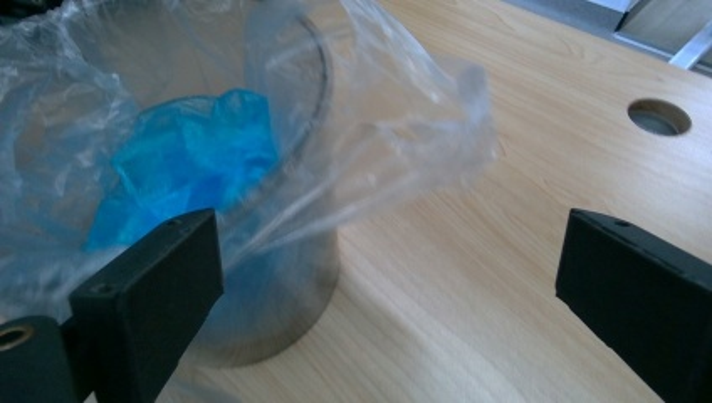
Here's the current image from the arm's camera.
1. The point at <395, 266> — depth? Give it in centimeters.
Depth: 26.0 centimeters.
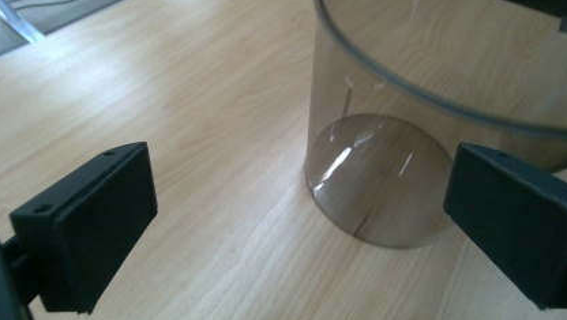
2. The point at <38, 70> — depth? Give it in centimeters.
Depth: 33.8 centimeters.
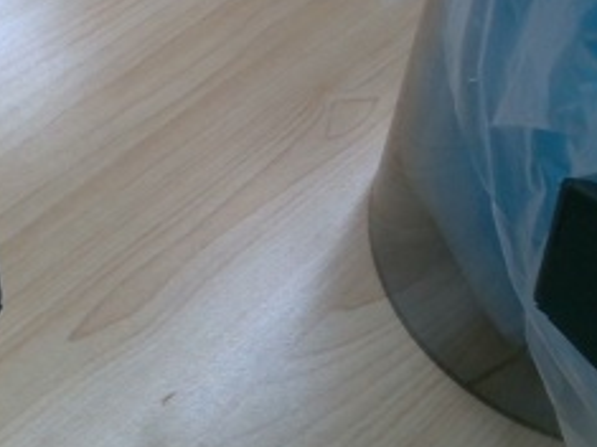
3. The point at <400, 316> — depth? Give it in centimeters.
Depth: 19.4 centimeters.
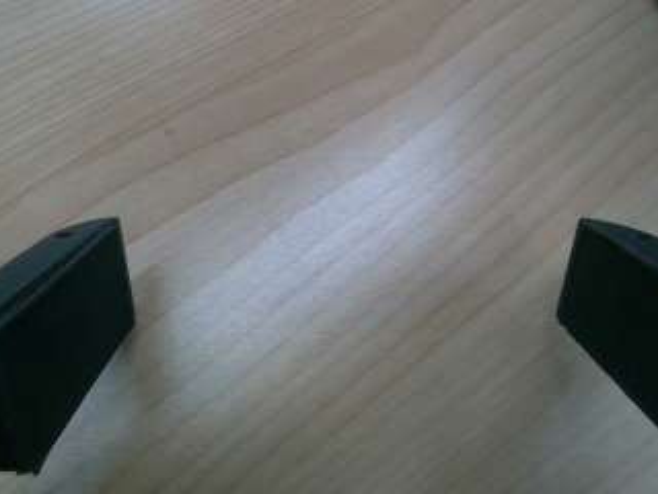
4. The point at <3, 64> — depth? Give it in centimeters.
Depth: 12.2 centimeters.
